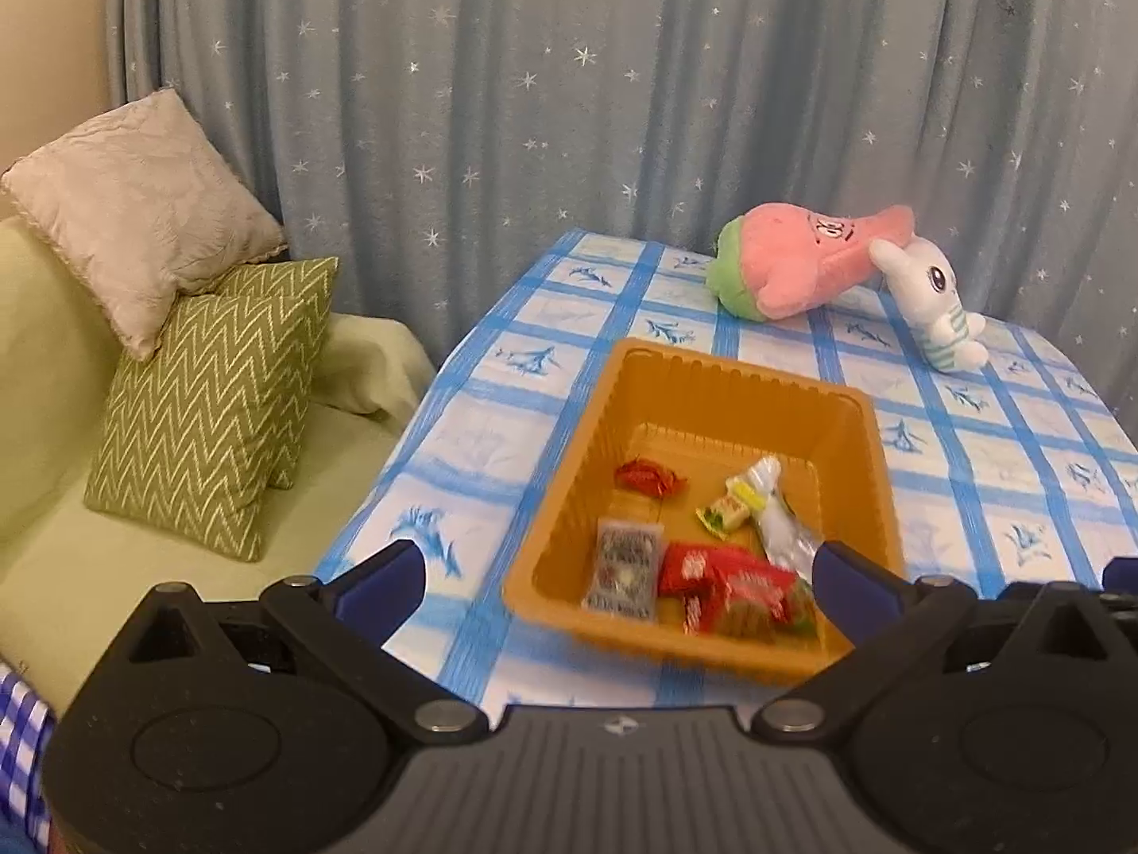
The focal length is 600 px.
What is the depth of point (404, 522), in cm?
37.6
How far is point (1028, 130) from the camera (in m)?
0.64
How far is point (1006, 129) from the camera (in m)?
0.66
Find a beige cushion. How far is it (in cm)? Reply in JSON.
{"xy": [144, 215], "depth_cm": 67.6}
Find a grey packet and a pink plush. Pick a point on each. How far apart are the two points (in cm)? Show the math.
Grey packet: at (625, 571), depth ≈ 34.3 cm
Pink plush: at (803, 259), depth ≈ 60.9 cm
Gap in the image plane ≈ 32.1 cm
Depth gap = 60.9 − 34.3 = 26.6 cm
Distance = √(gap in the image plane² + depth gap²) = √(32.1² + 26.6²) = 41.7 cm
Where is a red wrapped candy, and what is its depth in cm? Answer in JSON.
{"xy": [652, 475], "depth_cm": 42.6}
